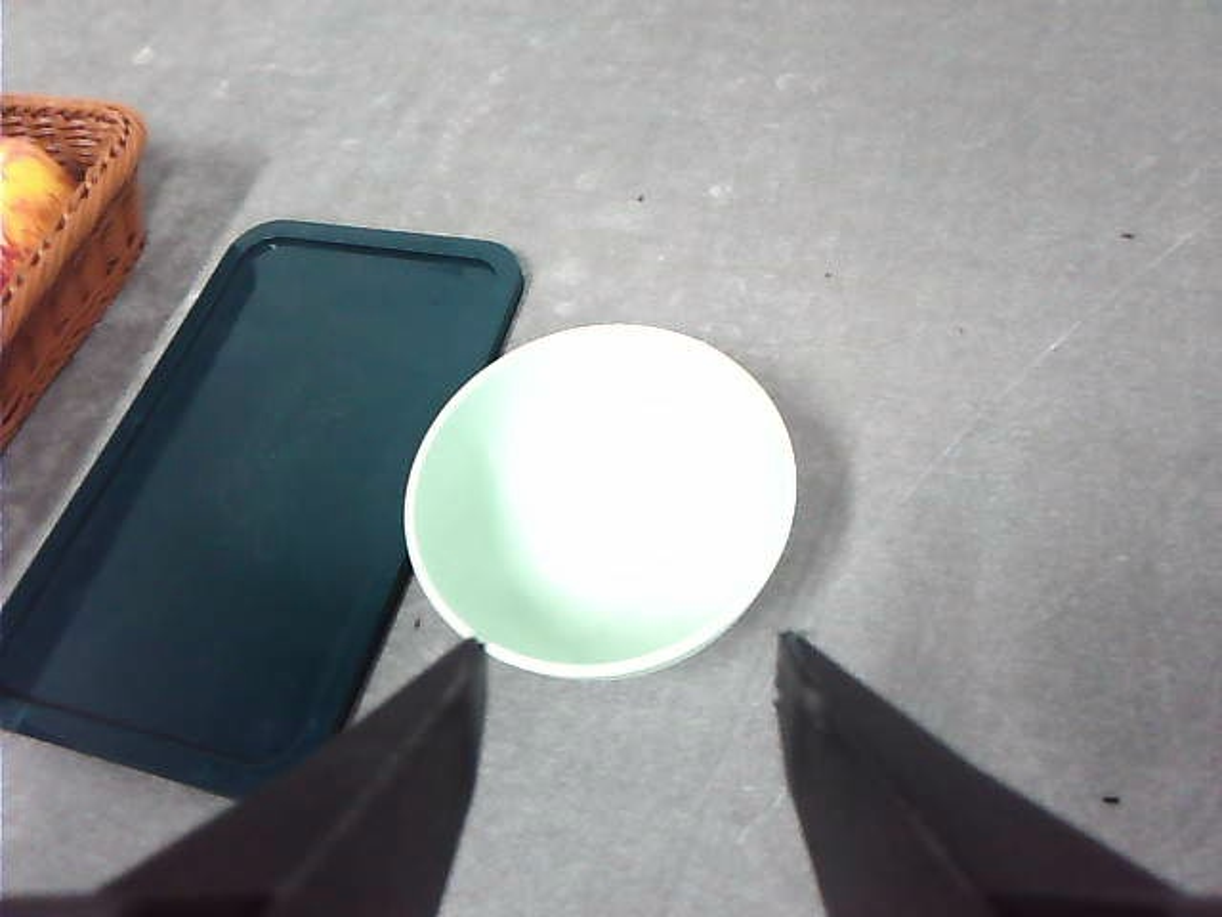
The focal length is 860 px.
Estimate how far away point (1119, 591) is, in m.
0.307
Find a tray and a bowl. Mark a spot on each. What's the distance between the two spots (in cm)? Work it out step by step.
Tray: at (247, 497), depth: about 37.3 cm
Bowl: at (602, 497), depth: about 35.8 cm
Gap across the image: about 15.3 cm
Depth gap = 37.3 - 35.8 = 1.5 cm
Distance = sqrt(gap across the image^2 + depth gap^2) = sqrt(15.3^2 + 1.5^2) = 15.4 cm
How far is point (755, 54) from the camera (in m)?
0.485
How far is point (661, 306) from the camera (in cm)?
40.3
